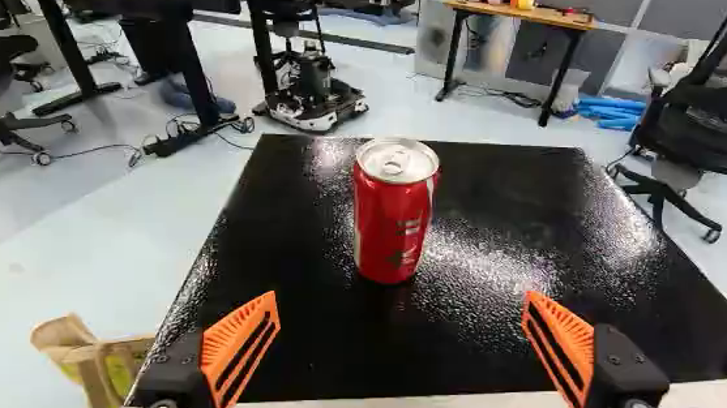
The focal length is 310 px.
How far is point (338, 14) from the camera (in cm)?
480.0
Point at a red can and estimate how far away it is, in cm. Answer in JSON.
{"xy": [396, 210], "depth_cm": 20.9}
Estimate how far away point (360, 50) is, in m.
3.609
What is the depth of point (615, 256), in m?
0.308
